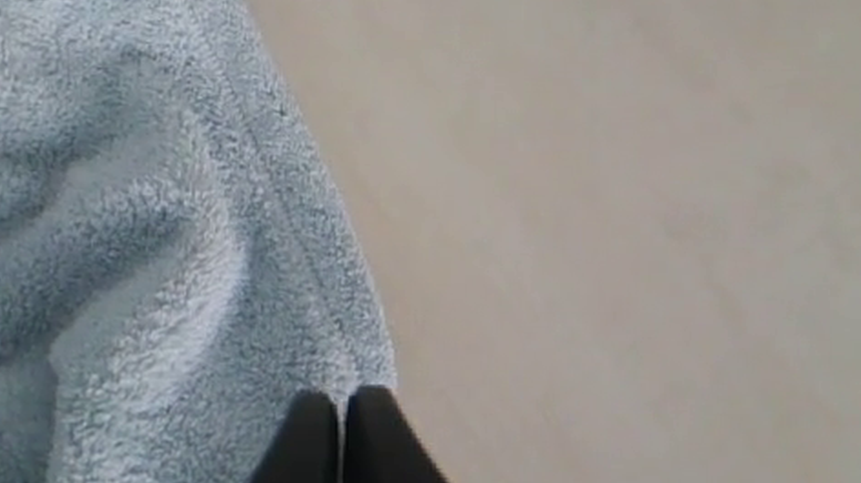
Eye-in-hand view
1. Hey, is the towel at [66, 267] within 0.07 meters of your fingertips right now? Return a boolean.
False
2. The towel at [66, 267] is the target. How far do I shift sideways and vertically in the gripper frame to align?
Left by 0.081 meters and down by 0.037 meters
